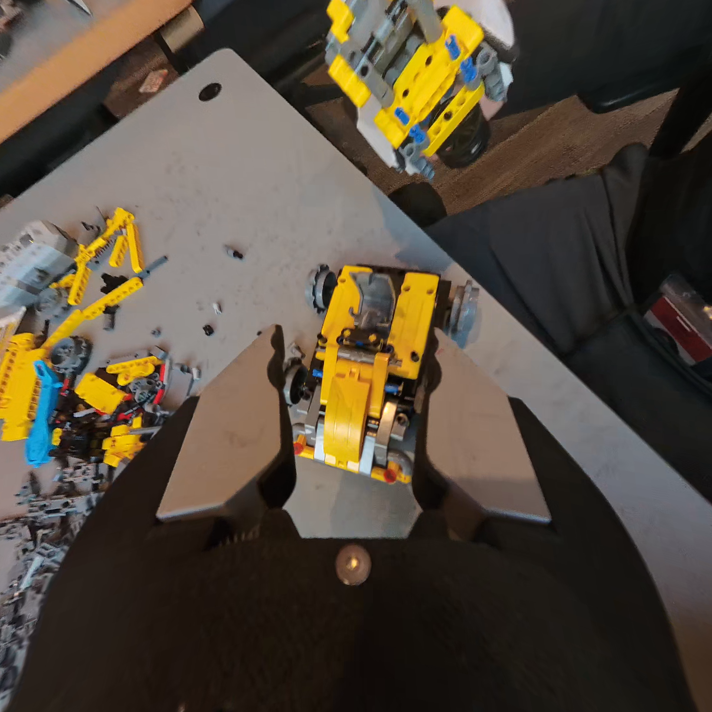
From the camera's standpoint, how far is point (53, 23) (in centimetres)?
37.8

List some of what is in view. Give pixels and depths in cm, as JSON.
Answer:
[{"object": "yellow vehicle model", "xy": [369, 381], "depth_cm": 17.5}, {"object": "grey table", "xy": [231, 173], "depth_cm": 34.0}]

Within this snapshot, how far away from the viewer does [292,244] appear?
0.290 metres

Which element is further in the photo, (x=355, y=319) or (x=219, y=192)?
(x=219, y=192)

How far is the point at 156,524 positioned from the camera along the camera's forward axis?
0.194ft

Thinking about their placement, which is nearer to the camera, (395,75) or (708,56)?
(395,75)

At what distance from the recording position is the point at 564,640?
42 mm

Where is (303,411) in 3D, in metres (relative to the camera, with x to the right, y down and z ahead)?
(-0.035, 0.038, 0.203)

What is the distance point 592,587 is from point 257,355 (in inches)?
4.06

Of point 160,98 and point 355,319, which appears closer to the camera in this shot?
point 355,319

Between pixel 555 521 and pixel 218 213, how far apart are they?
1.232 ft

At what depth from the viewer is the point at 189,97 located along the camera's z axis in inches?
15.91

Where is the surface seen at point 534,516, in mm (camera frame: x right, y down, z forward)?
(36, 33, 60)

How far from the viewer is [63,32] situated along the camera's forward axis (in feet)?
1.194

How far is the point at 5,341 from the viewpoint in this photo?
1.042 feet

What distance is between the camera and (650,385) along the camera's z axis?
0.277 metres

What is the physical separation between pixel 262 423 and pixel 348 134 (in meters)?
1.543

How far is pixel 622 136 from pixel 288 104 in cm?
124.3
